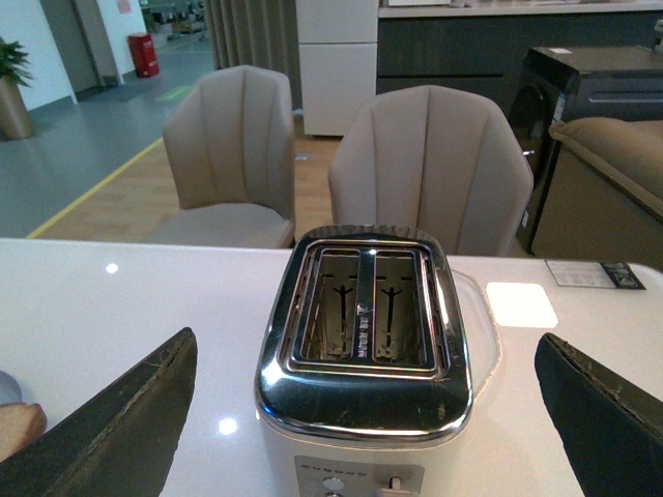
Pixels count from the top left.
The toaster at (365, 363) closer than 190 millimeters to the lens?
no
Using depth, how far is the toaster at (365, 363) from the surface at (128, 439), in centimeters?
around 22.7 centimeters
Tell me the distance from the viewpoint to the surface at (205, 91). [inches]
around 54.5 inches
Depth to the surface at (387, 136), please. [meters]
around 1.049 meters
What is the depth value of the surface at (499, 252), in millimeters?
around 1056 millimeters
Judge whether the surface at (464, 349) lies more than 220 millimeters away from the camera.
yes
